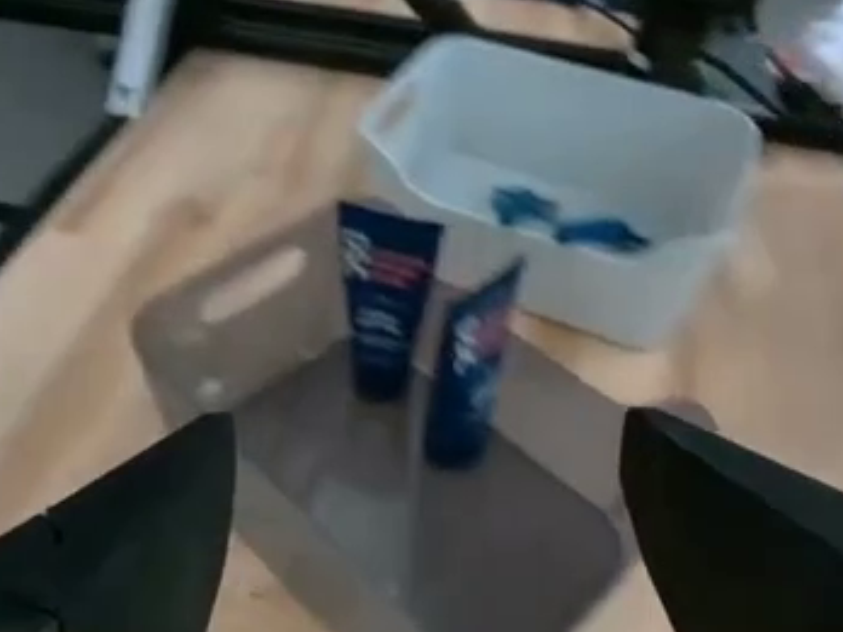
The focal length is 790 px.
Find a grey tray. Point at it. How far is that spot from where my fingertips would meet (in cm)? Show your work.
Where the fingertips would meet: pixel (447, 452), depth ≈ 10.9 cm
Grey tray: pixel (449, 567), depth ≈ 32.0 cm
Ahead = object depth − fingertip depth = 32.0 − 10.9 = 21.1 cm
Right of the fingertips ≈ 2.1 cm
Down from the fingertips ≈ 8.3 cm
Total distance = √(ahead² + right² + down²) = √(21.1² + 2.1² + 8.3²) = 22.8 cm
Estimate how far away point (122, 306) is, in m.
0.42
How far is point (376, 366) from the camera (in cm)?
36.4
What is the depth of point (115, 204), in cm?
48.4
